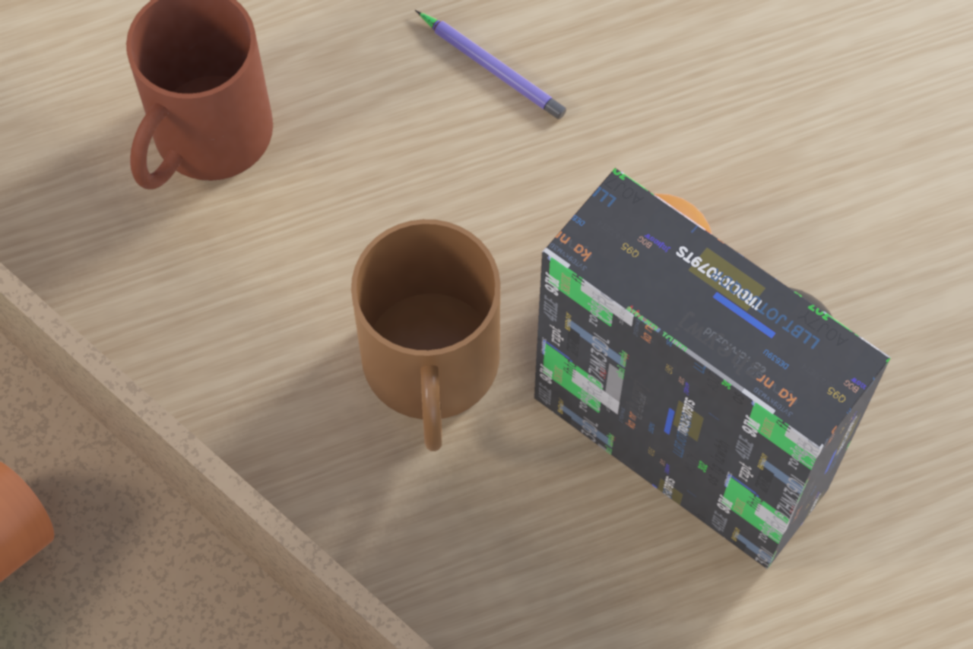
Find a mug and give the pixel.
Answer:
(428, 310)

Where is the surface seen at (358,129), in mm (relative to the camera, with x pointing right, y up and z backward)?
(-81, 124, -1304)

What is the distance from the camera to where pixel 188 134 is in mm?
1235

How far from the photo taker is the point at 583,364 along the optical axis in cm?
112.8

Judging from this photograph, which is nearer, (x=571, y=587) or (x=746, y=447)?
(x=746, y=447)

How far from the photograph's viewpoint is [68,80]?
131.8 centimetres

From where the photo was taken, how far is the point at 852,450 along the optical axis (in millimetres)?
1219

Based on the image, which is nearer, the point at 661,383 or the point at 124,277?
the point at 661,383

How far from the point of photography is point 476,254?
46.18 inches

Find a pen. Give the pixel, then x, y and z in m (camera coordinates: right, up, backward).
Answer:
(495,66), at (0.006, 0.164, -1.311)

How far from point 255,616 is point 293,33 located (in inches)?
15.27

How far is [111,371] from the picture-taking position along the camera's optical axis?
1110 mm

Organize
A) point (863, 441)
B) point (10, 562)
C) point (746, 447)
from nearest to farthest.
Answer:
point (746, 447), point (10, 562), point (863, 441)

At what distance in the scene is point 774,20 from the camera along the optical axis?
1.334 meters

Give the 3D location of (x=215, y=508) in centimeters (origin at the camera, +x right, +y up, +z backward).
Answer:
(-15.1, -10.2, -114.4)

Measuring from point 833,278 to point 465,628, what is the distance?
0.314m

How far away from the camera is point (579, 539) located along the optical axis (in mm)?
1198

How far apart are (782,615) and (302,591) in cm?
27.5

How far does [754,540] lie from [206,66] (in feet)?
1.500
